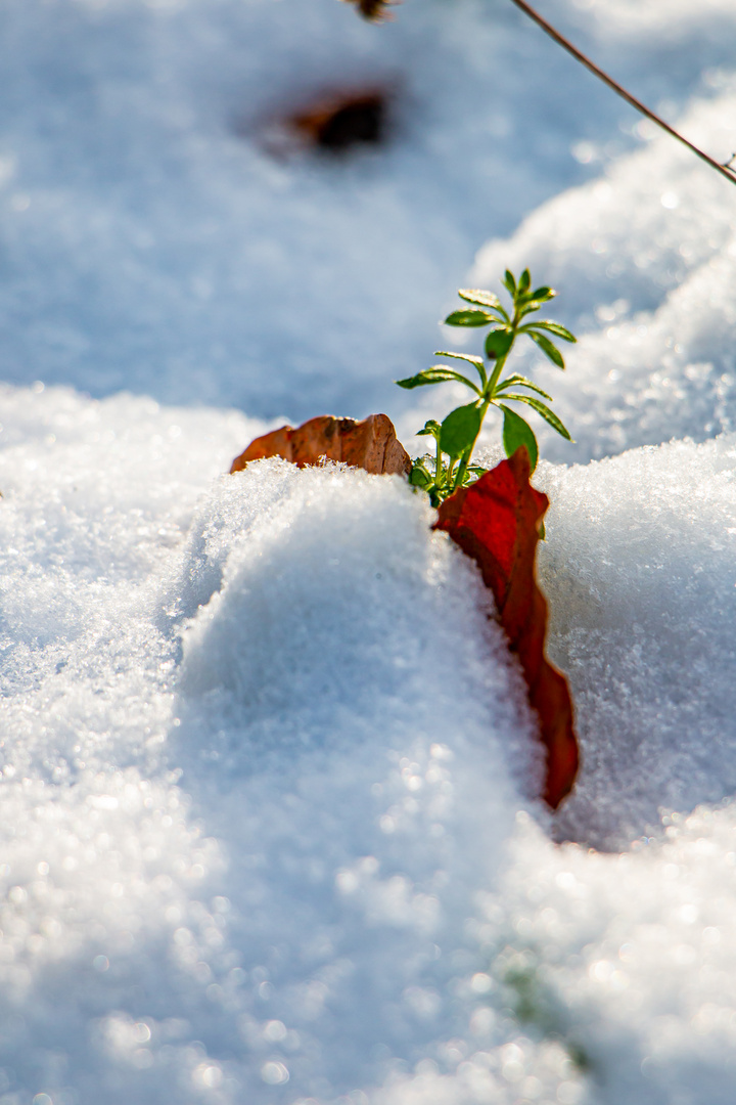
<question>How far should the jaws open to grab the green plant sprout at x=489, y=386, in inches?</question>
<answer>approximately 1.2 in</answer>
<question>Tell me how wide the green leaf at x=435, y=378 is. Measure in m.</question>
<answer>approximately 0.003 m</answer>
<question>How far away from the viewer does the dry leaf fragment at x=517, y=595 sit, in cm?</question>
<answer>approximately 18.2 cm</answer>
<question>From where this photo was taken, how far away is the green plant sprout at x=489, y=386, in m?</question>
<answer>approximately 0.199 m</answer>
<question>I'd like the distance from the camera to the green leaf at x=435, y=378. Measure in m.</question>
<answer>approximately 0.200 m</answer>
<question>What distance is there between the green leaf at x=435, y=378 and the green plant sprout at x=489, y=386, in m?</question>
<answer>approximately 0.010 m</answer>
